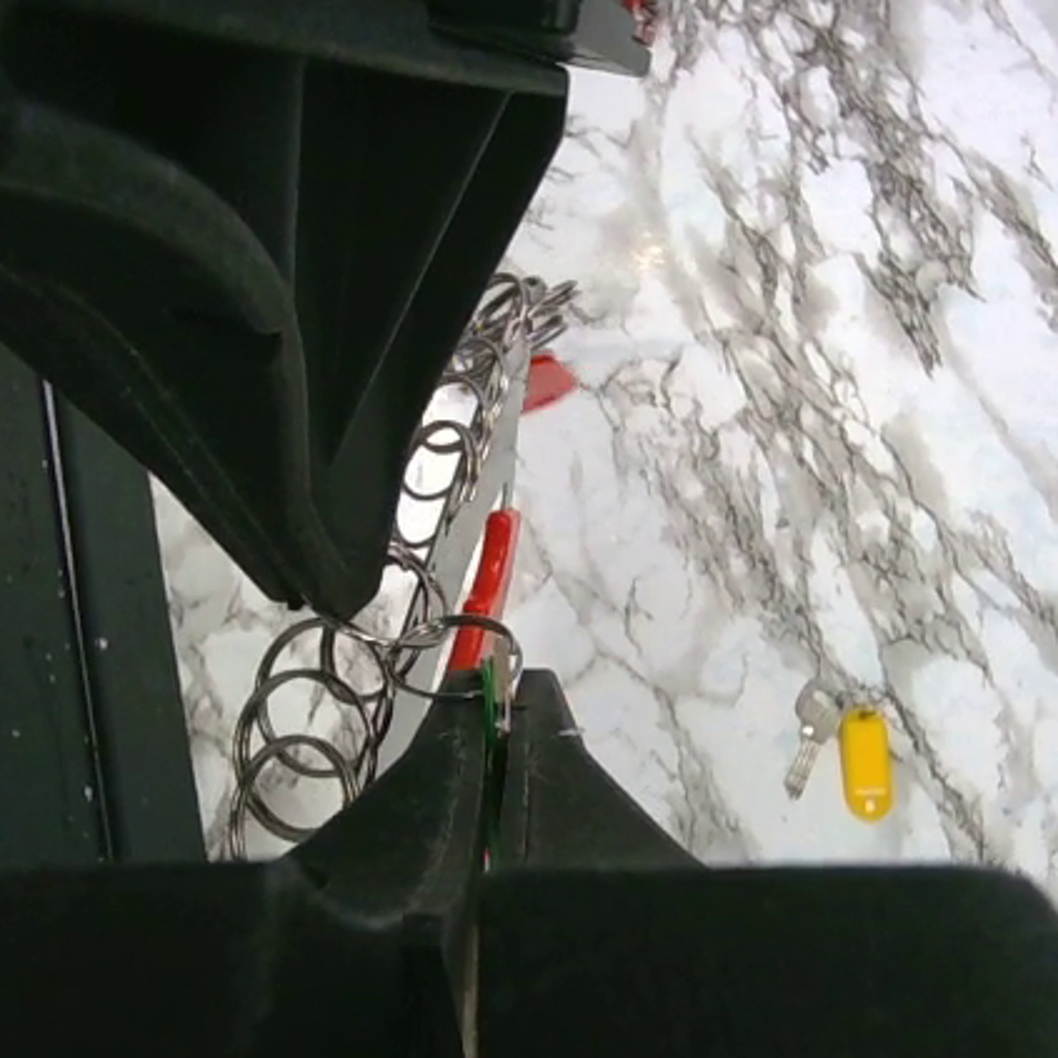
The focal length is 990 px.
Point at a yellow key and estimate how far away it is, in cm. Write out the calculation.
Location: (861, 736)
Opposite edges: (861, 708), (871, 820)
Size in pixels = sqrt((871 - 861)^2 + (820 - 708)^2) = 112 px
Actual size ≈ 4.9 cm
Depth = focal length * actual size / size in pixels = 990 * 4.9 / 112 = 43.3 cm
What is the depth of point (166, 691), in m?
0.398
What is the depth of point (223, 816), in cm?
38.7
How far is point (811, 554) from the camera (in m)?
0.456
